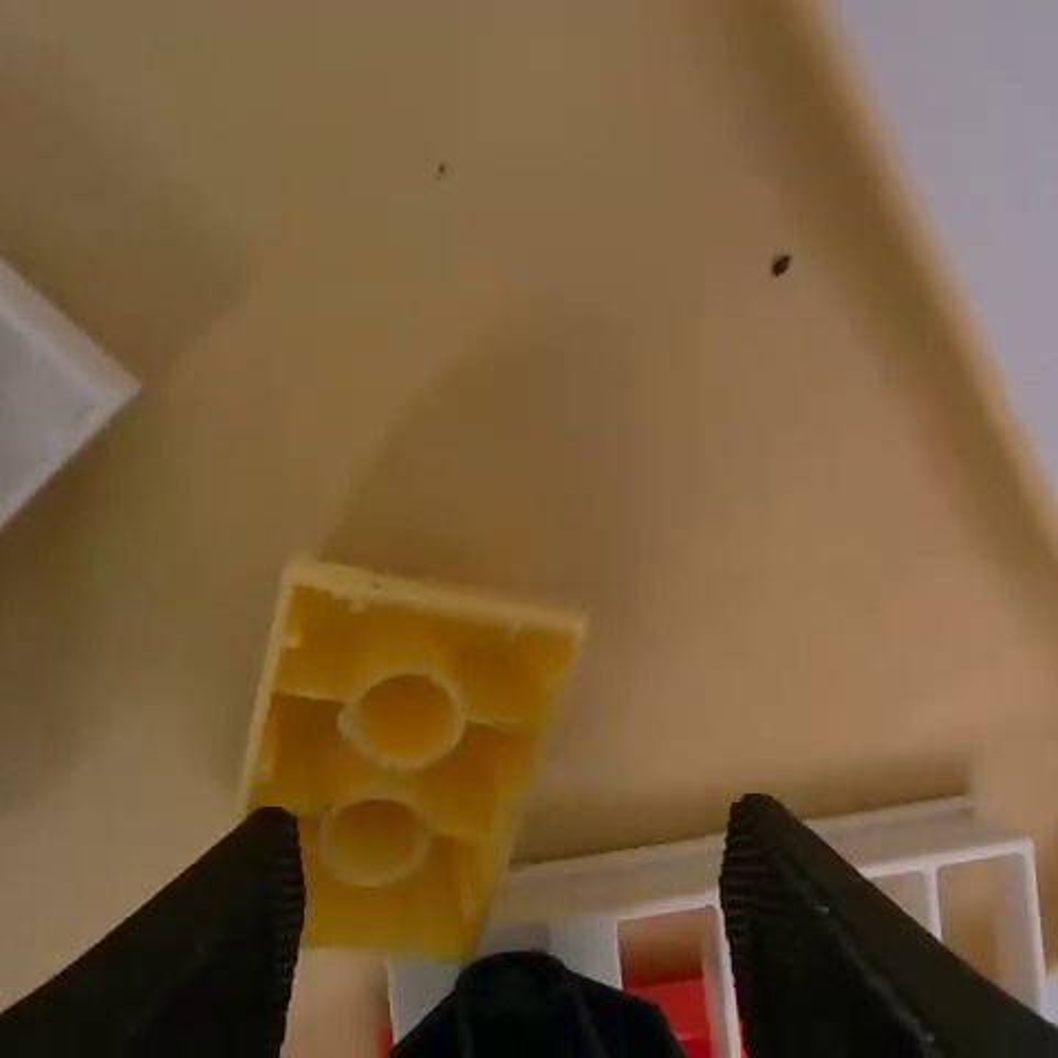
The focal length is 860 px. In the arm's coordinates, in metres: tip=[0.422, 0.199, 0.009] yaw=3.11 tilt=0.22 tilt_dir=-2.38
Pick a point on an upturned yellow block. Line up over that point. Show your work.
Upturned yellow block: at (422, 785)
Going straight down, the gripper lands at: (510, 825)
Gap right in the image ~ -0.010 m
Gap up in the image ~ 0.006 m
Image right, in the arm's axes = (cos(yaw), sin(yaw)) = (cos(3.11), sin(3.11)) = (-1.000, 0.032)
Image up, in the arm's axes = (-sin(yaw), cos(yaw)) = (-0.032, -1.000)
Move = gap right * image right + gap up * image up = -0.010 * (-1.000, 0.032) + 0.006 * (-0.032, -1.000) = (0.010, -0.006) m
Target = tip + move = (0.422, 0.199) + (0.010, -0.006) = (0.432, 0.193) m
Length of the move = sqrt(0.010**2 + (-0.006)**2) = 0.012 m
Lined up already (within 0.02 m)? 0.012 < 0.02, so yes
